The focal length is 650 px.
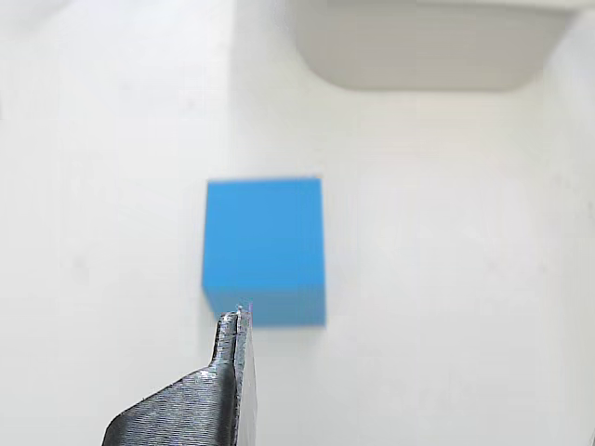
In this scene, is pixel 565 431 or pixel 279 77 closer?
pixel 565 431

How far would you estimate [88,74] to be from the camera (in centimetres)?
36.0

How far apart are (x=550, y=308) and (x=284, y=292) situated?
0.133m

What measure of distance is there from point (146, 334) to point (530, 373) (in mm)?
181

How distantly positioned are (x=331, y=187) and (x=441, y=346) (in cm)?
9.7

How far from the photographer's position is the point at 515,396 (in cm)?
27.3

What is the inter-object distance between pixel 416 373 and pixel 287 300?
0.069m

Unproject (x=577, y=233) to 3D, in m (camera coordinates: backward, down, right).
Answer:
(-0.309, 0.004, 0.137)

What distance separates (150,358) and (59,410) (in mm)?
54

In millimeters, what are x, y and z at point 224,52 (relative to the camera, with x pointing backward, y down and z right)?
(-364, -102, -53)

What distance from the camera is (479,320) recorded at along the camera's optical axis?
0.290m

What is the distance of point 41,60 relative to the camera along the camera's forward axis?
14.48 inches

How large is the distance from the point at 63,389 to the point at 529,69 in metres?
0.300

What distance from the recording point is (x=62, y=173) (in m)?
0.328

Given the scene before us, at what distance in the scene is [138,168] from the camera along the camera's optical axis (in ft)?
1.076

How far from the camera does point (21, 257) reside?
30.5 centimetres

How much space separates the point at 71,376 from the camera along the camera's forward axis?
27.8 centimetres

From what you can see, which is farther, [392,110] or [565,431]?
[392,110]

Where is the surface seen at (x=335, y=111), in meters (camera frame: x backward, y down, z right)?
(-0.343, -0.062, 0.011)

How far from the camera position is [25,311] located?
0.292 metres
